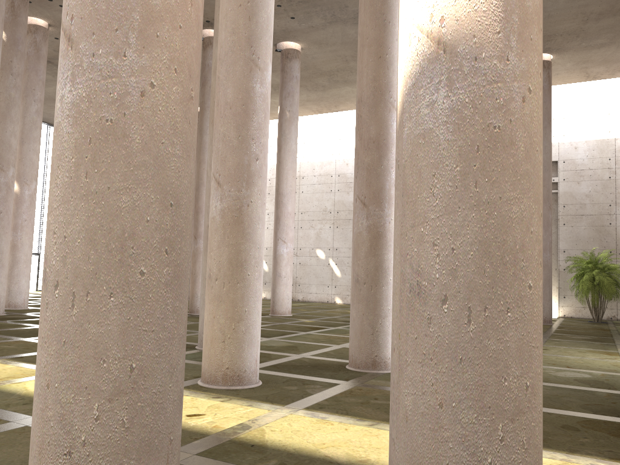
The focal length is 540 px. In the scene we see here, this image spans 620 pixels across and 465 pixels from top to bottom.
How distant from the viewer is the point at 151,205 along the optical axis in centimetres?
284

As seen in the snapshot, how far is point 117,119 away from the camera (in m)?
2.80

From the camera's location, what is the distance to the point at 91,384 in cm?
268

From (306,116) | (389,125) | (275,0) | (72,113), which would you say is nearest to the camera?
(72,113)

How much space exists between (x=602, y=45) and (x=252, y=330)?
63.0 feet

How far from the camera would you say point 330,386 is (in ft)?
24.6

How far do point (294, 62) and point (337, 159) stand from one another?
10.5 m

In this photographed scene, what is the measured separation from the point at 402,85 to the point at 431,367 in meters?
1.53

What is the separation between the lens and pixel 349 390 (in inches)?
286

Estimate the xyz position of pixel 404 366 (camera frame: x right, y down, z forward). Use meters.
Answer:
(0.49, 0.70, 2.79)

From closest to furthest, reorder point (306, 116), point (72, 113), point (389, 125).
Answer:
1. point (72, 113)
2. point (389, 125)
3. point (306, 116)

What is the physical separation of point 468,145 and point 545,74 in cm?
2102

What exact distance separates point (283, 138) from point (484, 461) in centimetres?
1870

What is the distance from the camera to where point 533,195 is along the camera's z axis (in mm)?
2739

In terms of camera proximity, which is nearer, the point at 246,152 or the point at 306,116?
the point at 246,152

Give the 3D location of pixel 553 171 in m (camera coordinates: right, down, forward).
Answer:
(11.62, -2.94, 25.67)

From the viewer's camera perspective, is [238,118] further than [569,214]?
No

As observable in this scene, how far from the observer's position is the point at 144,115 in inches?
112

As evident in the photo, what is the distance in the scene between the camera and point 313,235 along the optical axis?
102 feet

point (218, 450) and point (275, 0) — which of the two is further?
point (275, 0)

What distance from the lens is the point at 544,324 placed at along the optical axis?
2015cm

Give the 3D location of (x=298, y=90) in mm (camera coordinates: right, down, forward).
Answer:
(-437, -5543, 20963)

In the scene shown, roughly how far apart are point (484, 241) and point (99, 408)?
6.81ft
